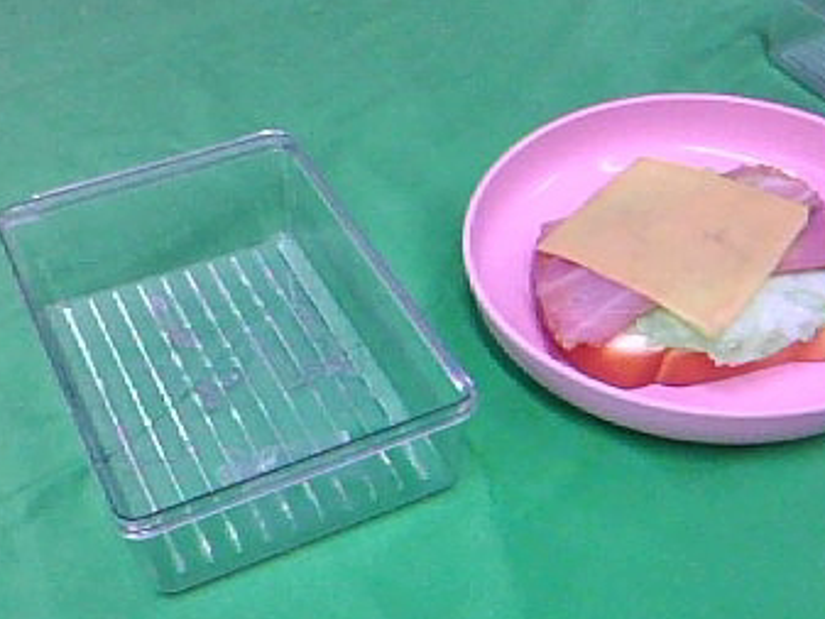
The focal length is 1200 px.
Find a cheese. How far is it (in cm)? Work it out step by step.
Position in the image: (684, 236)
Edges: (600, 190), (767, 276)
Size in pixels = sqrt((767 - 600)^2 + (276 - 190)^2) = 188 px
Actual size ≈ 8.4 cm
Depth = focal length * actual size / size in pixels = 1200 * 8.4 / 188 = 53.6 cm
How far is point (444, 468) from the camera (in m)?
0.451
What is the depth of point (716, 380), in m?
0.489
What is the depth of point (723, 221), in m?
0.514
